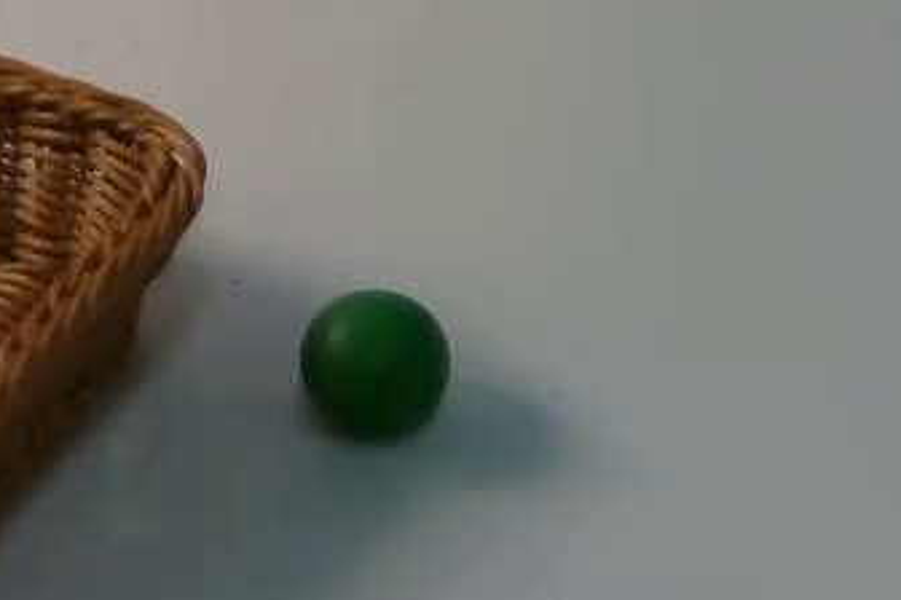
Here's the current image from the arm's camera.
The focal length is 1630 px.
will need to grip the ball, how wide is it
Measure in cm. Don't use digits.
Four centimetres.
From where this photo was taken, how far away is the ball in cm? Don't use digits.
Forty-eight centimetres.
